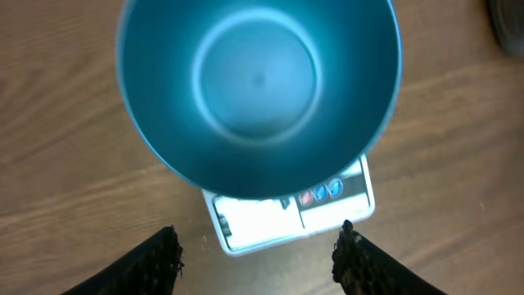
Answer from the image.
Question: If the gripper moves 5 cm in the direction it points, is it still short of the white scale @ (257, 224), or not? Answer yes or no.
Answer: yes

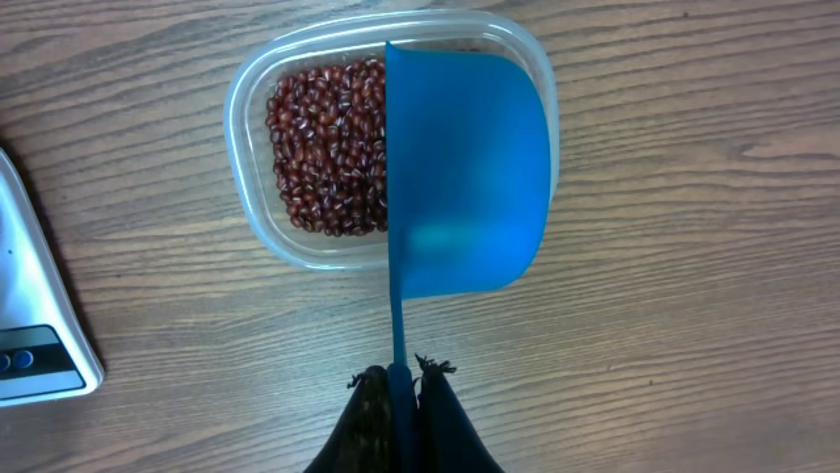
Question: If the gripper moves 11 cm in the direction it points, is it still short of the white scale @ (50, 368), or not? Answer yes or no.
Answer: yes

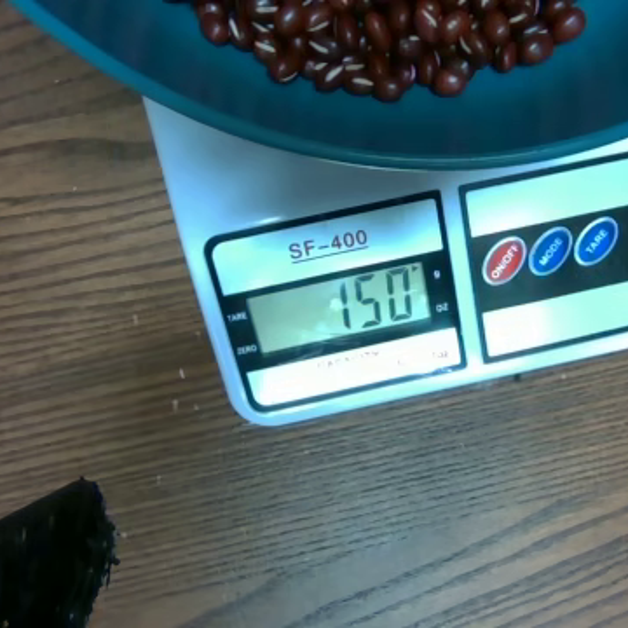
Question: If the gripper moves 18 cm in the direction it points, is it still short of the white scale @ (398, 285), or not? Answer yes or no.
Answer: no

